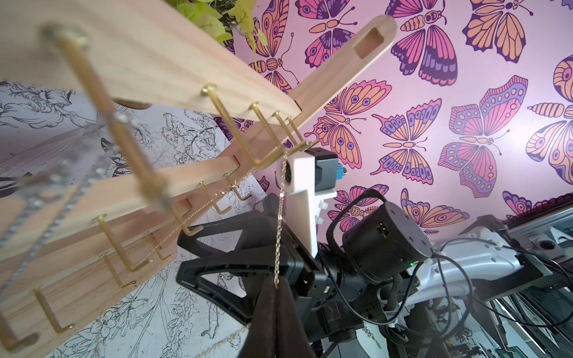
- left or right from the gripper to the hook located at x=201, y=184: left
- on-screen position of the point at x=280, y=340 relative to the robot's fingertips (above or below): below
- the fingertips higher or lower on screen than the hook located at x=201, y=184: lower
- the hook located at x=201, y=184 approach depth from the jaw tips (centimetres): 9
